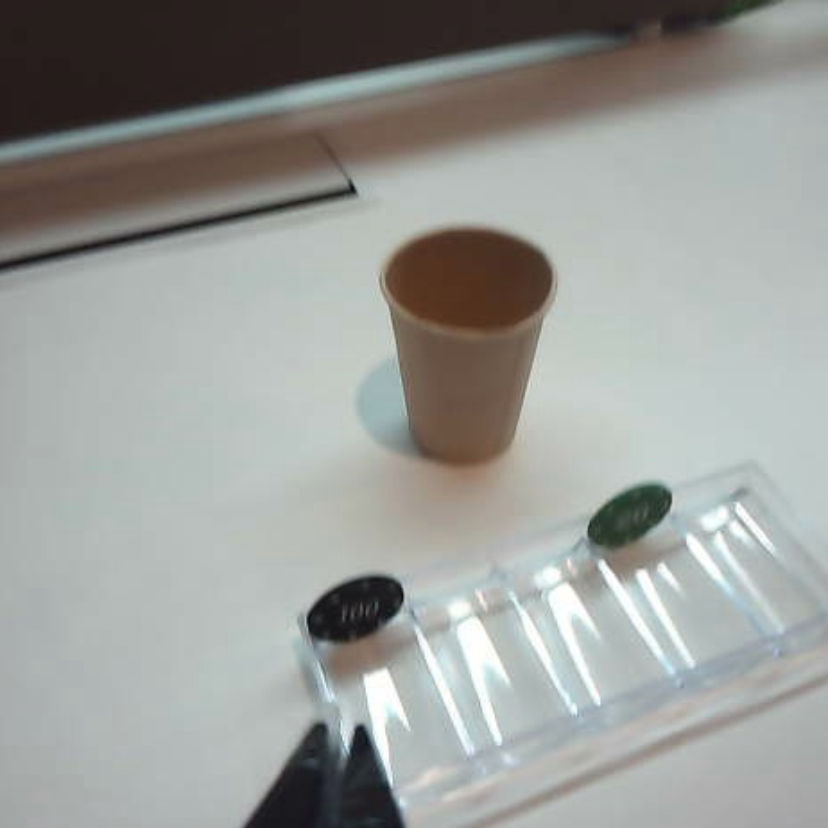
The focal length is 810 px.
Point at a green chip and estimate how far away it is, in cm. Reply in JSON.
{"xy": [640, 506], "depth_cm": 33.3}
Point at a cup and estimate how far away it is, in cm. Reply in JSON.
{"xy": [468, 291], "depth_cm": 37.0}
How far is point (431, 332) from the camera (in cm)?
31.6
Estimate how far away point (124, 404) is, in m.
0.416
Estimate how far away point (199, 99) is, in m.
0.599
